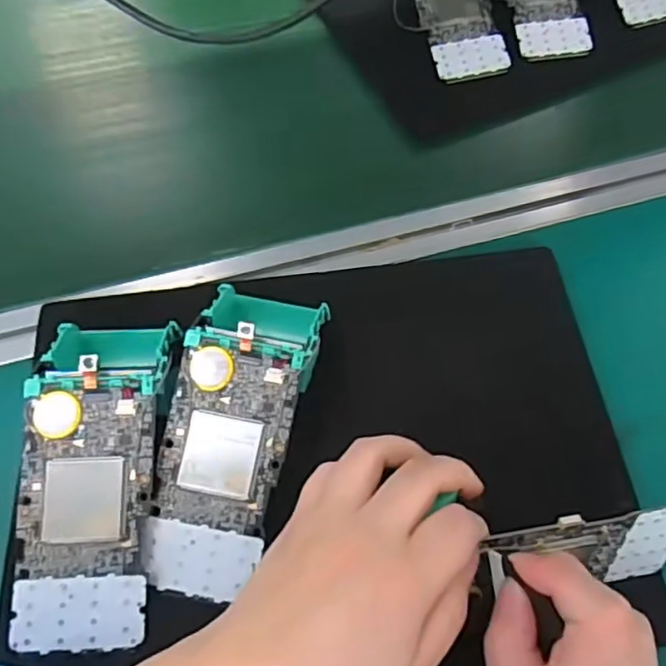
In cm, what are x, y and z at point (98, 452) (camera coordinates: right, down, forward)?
(-12.2, 6.2, 34.3)

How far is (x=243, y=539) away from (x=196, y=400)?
7.8cm

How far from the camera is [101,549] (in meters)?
0.33

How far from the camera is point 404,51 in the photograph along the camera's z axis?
536mm

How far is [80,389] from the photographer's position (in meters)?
0.35

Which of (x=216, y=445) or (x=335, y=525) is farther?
(x=216, y=445)

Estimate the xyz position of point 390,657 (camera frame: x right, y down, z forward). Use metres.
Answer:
(0.022, 0.122, 0.239)

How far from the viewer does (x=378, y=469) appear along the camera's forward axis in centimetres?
28.5

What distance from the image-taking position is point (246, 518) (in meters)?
0.34

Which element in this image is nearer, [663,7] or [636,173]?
[636,173]

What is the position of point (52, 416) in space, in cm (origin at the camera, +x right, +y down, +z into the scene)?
(-14.8, 4.4, 34.6)

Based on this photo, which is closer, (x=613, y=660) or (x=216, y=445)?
(x=613, y=660)

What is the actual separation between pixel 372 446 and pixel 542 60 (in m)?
0.41

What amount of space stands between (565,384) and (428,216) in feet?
0.55

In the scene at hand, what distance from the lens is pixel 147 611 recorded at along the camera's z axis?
331 millimetres

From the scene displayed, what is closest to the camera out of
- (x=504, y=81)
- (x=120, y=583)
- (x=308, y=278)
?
(x=120, y=583)

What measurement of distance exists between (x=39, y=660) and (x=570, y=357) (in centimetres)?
33.5

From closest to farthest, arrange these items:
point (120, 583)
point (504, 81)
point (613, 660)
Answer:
point (613, 660)
point (120, 583)
point (504, 81)

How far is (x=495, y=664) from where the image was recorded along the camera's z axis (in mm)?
263

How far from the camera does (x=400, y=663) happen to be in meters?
0.24

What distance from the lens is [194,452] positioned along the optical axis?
13.65 inches

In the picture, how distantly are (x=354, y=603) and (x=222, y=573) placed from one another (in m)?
0.12

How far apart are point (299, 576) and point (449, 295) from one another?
8.80 inches
